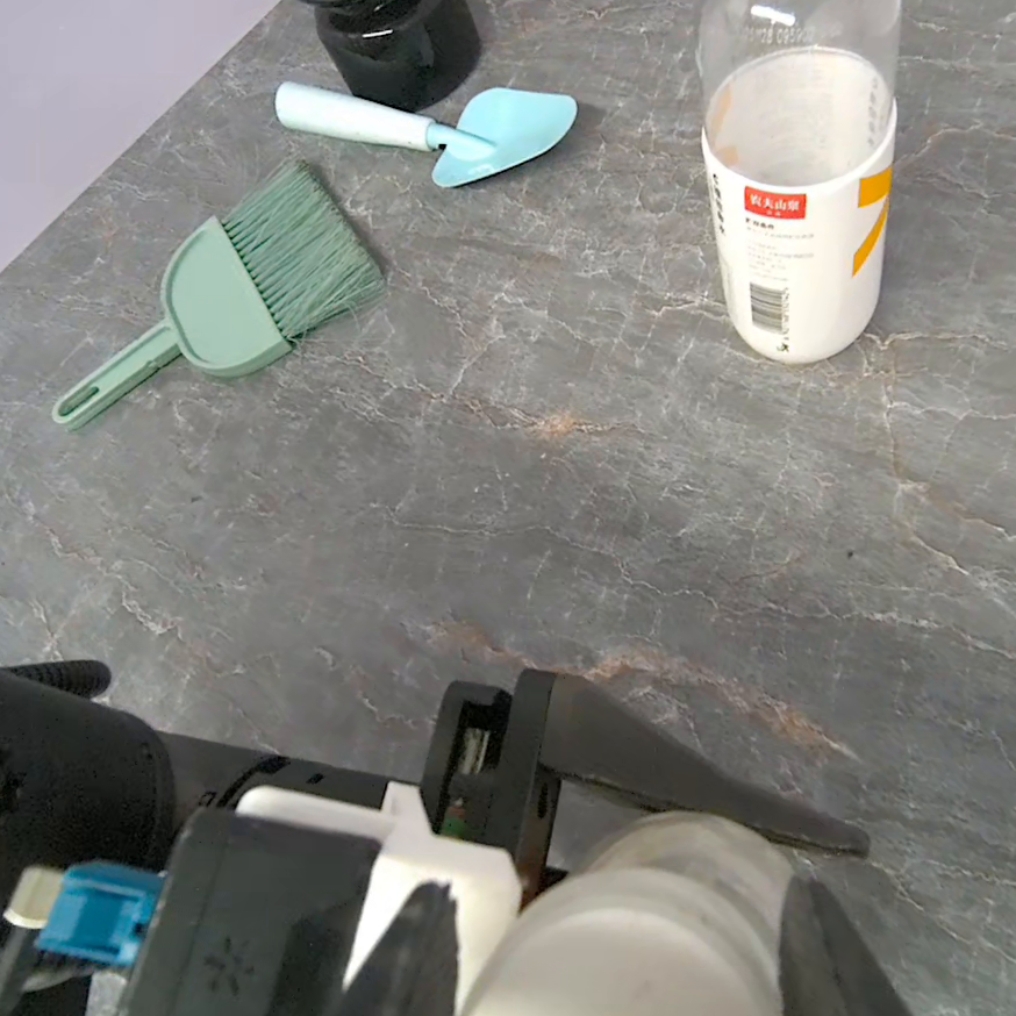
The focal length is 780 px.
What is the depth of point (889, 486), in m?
0.32
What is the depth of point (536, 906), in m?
0.09
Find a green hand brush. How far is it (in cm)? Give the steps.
Pixel: (273, 265)
Opposite edges: (58, 423), (345, 220)
Apparent span = √((345 - 58)² + (423 - 220)²) = 352 px
True span ≈ 19.4 cm
Depth = focal length · true span / apparent span = 780 · 19.4 / 352 = 43.0 cm
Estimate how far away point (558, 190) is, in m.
0.43
